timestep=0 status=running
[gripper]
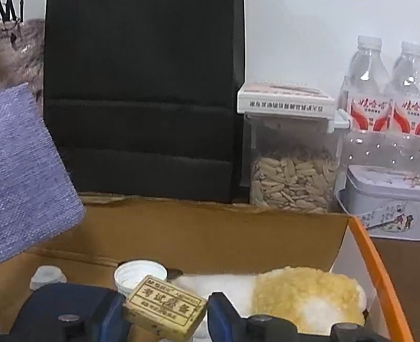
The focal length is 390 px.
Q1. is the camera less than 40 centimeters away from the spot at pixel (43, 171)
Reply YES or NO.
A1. YES

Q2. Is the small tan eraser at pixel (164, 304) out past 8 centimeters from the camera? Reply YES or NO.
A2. YES

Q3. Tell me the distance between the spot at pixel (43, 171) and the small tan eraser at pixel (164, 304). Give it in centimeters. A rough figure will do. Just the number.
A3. 12

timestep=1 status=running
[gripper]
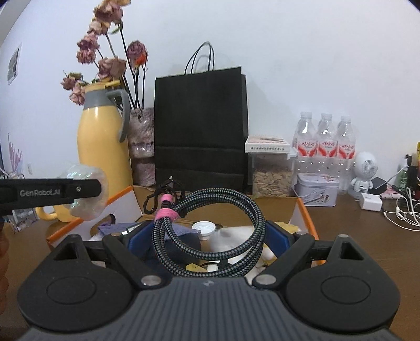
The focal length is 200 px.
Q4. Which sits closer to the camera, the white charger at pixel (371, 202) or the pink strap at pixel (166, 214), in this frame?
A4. pink strap

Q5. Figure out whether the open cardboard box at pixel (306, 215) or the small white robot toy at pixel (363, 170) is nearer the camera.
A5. open cardboard box

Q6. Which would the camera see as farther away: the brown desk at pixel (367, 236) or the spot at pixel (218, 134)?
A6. spot at pixel (218, 134)

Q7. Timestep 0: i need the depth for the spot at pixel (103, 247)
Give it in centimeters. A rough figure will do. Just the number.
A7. 33

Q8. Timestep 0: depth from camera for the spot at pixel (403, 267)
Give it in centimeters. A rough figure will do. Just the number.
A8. 35

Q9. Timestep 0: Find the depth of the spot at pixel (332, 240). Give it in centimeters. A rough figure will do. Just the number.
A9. 29

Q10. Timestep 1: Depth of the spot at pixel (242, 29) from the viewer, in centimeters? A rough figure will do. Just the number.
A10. 47

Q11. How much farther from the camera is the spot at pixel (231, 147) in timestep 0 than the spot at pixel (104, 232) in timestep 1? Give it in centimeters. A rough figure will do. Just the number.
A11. 19

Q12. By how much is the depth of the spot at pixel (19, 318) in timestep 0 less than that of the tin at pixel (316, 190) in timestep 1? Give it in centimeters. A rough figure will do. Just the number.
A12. 21

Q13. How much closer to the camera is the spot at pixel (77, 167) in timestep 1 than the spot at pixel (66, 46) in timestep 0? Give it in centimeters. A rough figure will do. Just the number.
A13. 27

